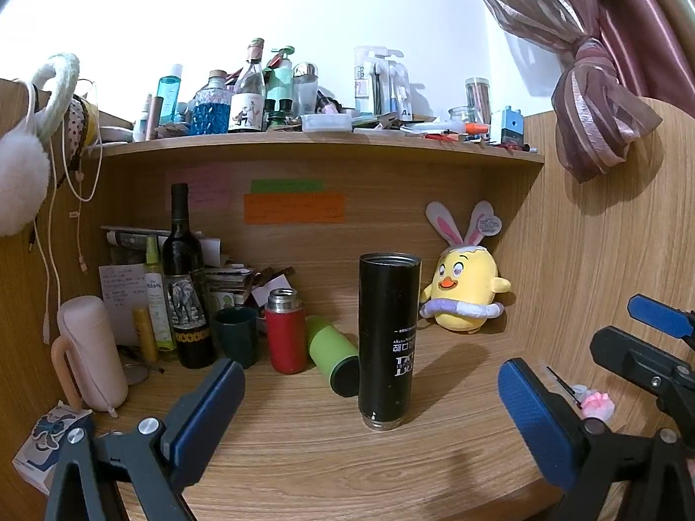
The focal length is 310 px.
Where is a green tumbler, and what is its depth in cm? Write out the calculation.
Location: (335, 355)
Edges: (317, 366), (351, 342)
Size in pixels = √((351 - 317)² + (366 - 342)²) = 42 px
True size ≈ 6.1 cm
Depth = focal length × true size / size in pixels = 310 × 6.1 / 42 = 45.0 cm
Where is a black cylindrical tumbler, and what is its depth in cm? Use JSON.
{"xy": [387, 277], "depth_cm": 28.9}
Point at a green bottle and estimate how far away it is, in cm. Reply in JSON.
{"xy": [154, 281], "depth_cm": 40.7}
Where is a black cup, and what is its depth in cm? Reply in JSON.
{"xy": [246, 335], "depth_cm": 43.8}
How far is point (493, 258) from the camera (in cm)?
64.9
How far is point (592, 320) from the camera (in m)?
0.38
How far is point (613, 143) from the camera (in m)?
0.25
